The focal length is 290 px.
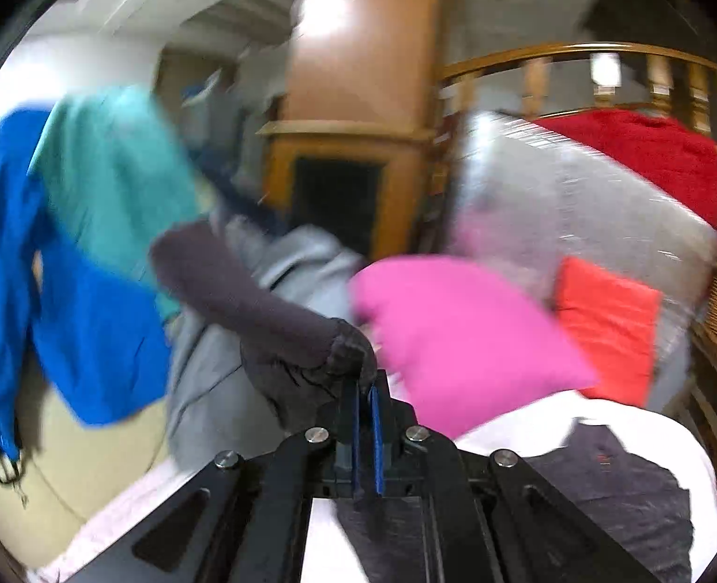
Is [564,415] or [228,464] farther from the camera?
[564,415]

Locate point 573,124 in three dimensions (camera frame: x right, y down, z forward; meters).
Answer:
(0.620, -0.494, 0.555)

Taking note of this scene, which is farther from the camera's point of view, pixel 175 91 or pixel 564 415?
pixel 175 91

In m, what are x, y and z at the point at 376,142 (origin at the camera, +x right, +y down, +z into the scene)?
(0.040, -0.344, 0.605)

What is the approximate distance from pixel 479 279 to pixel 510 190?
42.6 centimetres

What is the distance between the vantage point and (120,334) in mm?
249

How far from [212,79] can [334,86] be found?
10.835ft

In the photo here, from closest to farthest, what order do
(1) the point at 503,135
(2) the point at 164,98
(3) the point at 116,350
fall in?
1. (3) the point at 116,350
2. (1) the point at 503,135
3. (2) the point at 164,98

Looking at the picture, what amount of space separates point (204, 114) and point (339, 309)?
347.3cm

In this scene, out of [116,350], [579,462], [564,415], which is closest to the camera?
[116,350]

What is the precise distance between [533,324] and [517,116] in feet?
2.205

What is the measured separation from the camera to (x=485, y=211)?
760 mm

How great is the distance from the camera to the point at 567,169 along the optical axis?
604mm

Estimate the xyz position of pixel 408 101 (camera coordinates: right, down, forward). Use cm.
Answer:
(11.4, -44.2, 55.8)

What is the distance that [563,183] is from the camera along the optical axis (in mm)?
626

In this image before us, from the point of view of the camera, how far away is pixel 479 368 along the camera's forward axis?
0.334m

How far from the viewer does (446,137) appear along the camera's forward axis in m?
0.713

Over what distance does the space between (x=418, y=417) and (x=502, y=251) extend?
643 mm

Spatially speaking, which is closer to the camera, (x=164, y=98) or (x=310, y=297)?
(x=310, y=297)

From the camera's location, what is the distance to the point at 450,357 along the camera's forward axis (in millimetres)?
344

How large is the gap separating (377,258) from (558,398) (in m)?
0.527

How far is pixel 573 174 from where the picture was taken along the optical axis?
599 mm

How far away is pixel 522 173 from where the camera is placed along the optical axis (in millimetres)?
671
